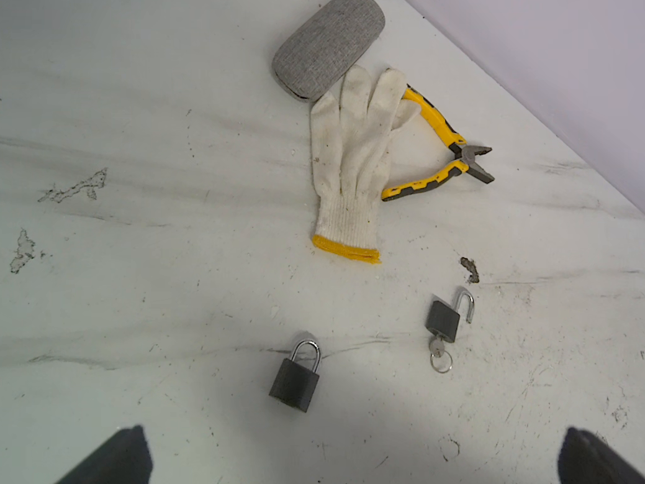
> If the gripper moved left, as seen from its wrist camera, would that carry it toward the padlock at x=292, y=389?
yes
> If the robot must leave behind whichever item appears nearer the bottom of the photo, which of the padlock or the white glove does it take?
the white glove
